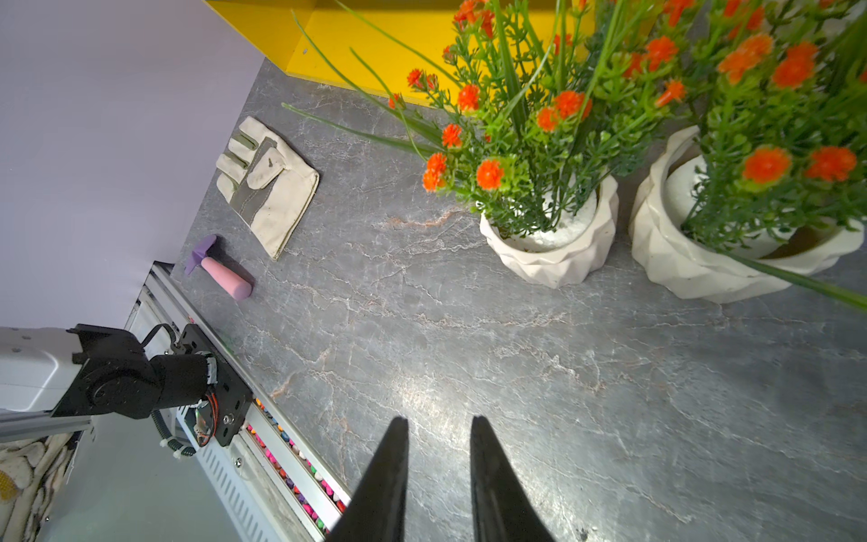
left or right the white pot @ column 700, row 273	right
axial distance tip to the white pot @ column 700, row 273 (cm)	7.8
